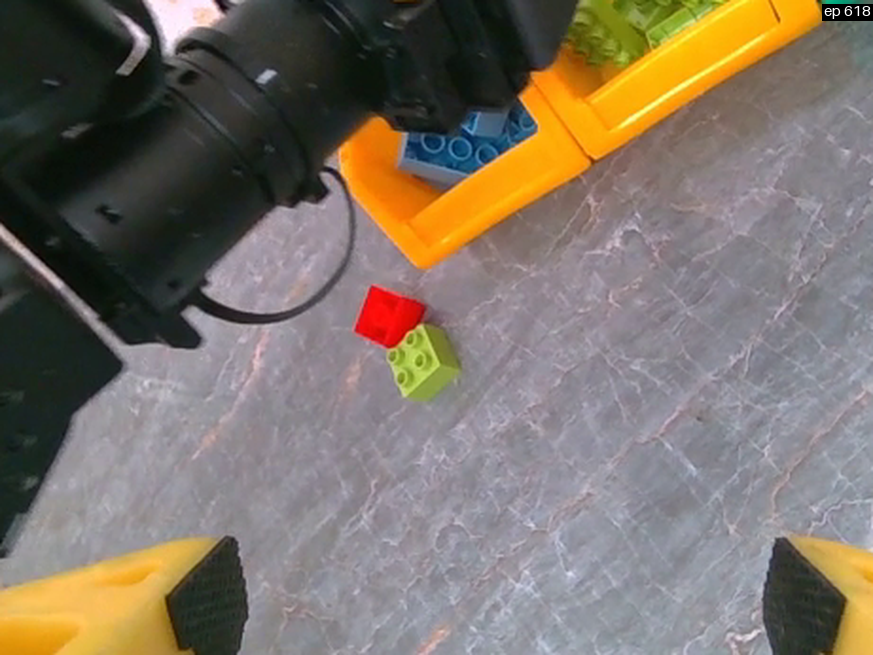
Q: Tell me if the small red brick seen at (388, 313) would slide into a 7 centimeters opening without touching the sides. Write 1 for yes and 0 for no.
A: 1
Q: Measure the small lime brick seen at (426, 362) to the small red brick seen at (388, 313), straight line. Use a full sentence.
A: Measured in 3D, the distance from the small lime brick seen at (426, 362) to the small red brick seen at (388, 313) is 4.8 centimeters.
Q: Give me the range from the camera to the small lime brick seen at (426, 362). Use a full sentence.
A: Seen from the camera, the small lime brick seen at (426, 362) lies at a depth of 41.1 centimeters.
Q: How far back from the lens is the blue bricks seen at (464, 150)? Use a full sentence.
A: The blue bricks seen at (464, 150) is at a depth of 41.0 centimeters.
